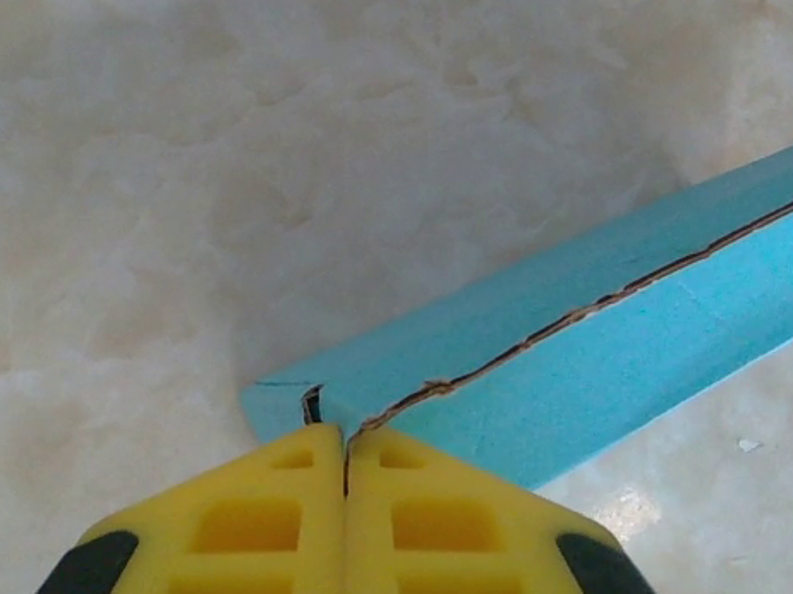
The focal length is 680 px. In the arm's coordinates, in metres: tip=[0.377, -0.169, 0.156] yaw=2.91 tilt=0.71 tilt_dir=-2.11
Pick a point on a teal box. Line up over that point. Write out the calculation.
Teal box: pixel (520, 373)
Spot straight below the gripper: (240, 402)
Error right in the picture ≈ 0.028 m
Error up in the picture ≈ 0.012 m
Picture right, in the arm's axes = (cos(yaw), sin(yaw)) = (cos(2.91), sin(2.91)) = (-0.973, 0.230)
Picture up, in the arm's axes = (-sin(yaw), cos(yaw)) = (-0.230, -0.973)
Move = error right × picture right + error up × picture up = 0.028 × (-0.973, 0.230) + 0.012 × (-0.230, -0.973) = (-0.030, -0.005) m
New position = tip + move = (0.377, -0.169) + (-0.030, -0.005) = (0.347, -0.174) m
Length of the move = √((-0.030)² + (-0.005)²) = 0.030 m
Lined up already (within 0.02 m)? 0.030 ≥ 0.02, so no
